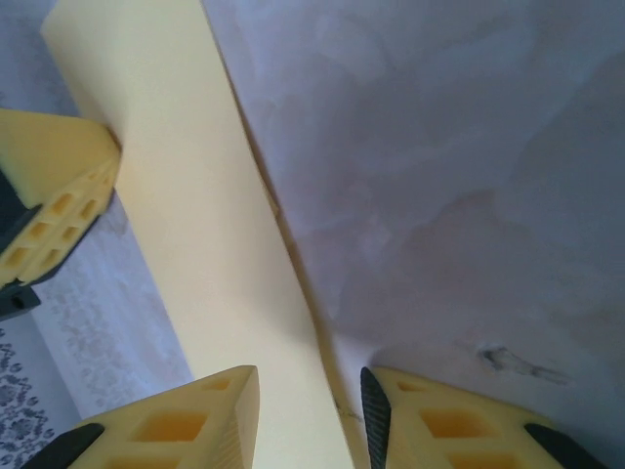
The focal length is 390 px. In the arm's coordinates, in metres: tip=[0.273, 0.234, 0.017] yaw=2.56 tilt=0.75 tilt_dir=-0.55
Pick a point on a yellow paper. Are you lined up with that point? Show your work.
Yellow paper: at (140, 63)
Where the gripper would land if lowered straight down: (340, 362)
Error right in the picture ≈ -0.078 m
Error up in the picture ≈ 0.068 m
Picture right, in the arm's axes = (cos(yaw), sin(yaw)) = (cos(2.56), sin(2.56)) = (-0.836, 0.549)
Picture up, in the arm's axes = (-sin(yaw), cos(yaw)) = (-0.549, -0.836)
Move = error right × picture right + error up × picture up = -0.078 × (-0.836, 0.549) + 0.068 × (-0.549, -0.836) = (0.028, -0.100) m
New position = tip + move = (0.273, 0.234) + (0.028, -0.100) = (0.301, 0.134) m
Distance to move = √(0.028² + (-0.100)²) = 0.104 m
Lined up (within 0.02 m)? 0.104 ≥ 0.02, so no
